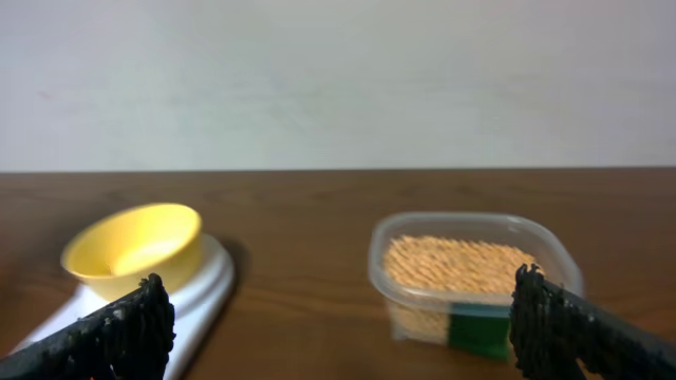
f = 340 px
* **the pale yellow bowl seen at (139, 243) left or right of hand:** left
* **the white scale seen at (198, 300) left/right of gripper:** left
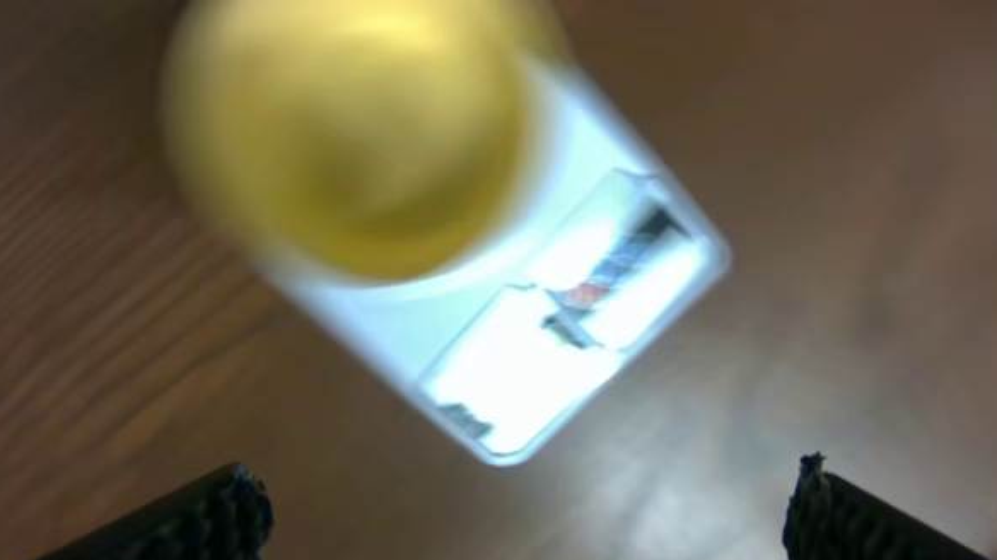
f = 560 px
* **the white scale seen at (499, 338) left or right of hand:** left
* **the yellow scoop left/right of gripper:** left
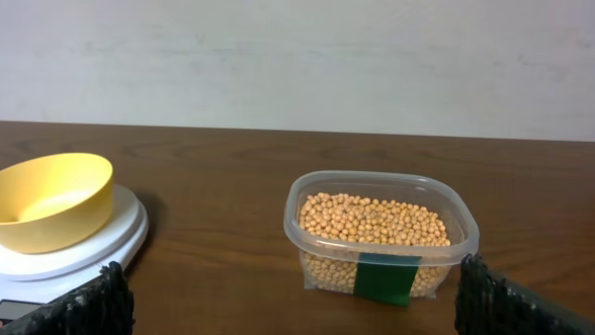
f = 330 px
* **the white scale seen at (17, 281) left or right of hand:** left
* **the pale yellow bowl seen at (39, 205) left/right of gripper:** left
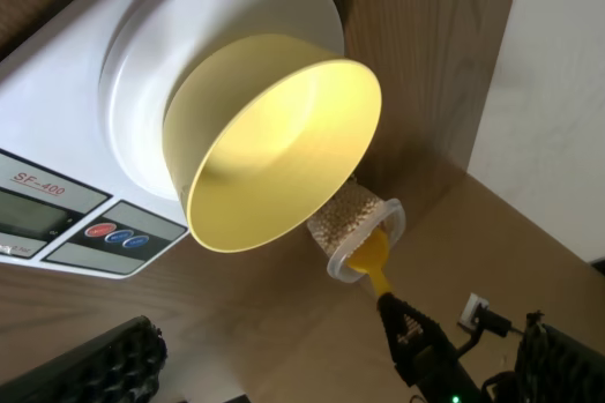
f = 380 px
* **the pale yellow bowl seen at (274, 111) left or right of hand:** left
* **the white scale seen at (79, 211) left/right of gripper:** left
